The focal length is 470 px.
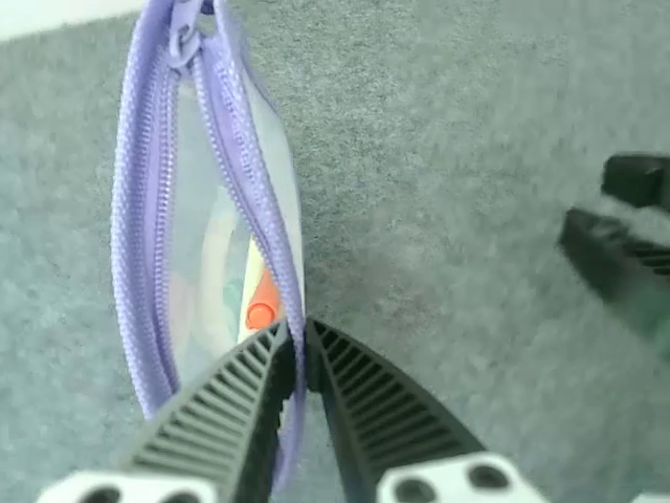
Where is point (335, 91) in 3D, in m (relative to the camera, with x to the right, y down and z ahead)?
(0.006, -0.105, 0.320)

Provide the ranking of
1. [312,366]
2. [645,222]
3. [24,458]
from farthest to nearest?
[645,222]
[24,458]
[312,366]

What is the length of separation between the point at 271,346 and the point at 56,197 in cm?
22.5

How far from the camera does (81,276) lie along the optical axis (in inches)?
10.62

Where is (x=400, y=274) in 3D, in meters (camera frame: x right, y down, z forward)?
(0.046, 0.016, 0.296)

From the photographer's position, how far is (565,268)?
31.0 cm

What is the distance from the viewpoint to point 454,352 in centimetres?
28.5

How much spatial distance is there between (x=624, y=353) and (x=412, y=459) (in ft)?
0.90

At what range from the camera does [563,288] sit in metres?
0.31

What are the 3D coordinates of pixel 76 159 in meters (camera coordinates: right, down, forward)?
(-0.150, -0.053, 0.287)

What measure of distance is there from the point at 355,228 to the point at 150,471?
23.2 cm

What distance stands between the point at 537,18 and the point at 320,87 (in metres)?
0.18

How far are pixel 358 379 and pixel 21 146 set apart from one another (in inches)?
10.92

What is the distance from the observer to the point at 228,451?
8.3cm

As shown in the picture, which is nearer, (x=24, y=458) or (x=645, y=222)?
(x=24, y=458)

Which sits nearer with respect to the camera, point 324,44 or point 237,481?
point 237,481

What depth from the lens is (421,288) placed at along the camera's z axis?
0.29m

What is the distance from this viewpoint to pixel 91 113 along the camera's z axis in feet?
0.97

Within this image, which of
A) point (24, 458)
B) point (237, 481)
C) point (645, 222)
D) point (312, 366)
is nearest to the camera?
point (237, 481)

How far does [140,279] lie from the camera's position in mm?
129

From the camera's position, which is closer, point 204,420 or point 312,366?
point 204,420

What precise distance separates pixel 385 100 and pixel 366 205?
0.255 feet

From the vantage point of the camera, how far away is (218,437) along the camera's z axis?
8.6 cm
